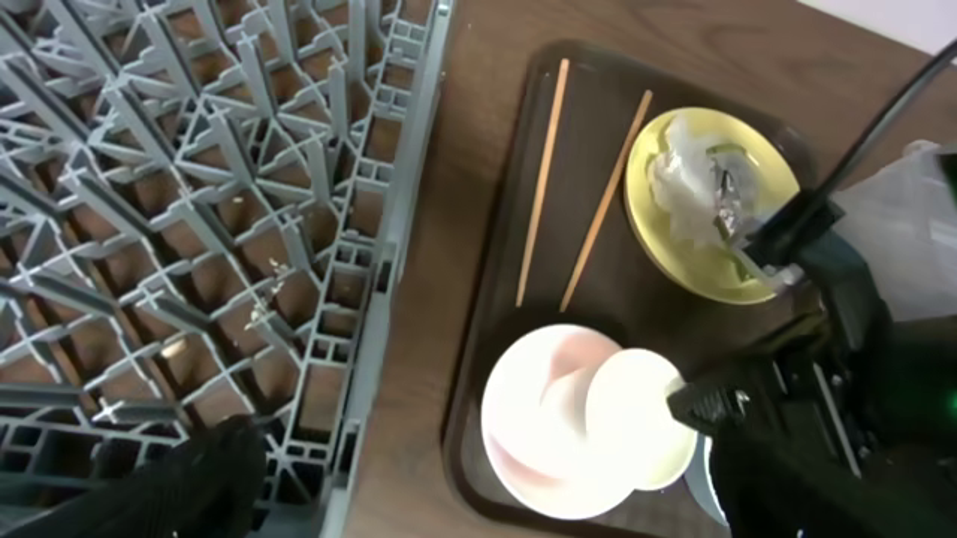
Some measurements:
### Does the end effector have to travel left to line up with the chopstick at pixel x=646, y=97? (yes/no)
no

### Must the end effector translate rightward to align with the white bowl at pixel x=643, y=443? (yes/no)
yes

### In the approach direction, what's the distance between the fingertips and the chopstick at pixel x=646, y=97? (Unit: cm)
41.1 centimetres

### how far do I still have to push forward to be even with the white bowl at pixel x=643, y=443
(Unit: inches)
5.4 inches

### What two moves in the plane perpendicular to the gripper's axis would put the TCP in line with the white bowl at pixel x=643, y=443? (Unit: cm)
right: 9.4 centimetres, down: 14.0 centimetres

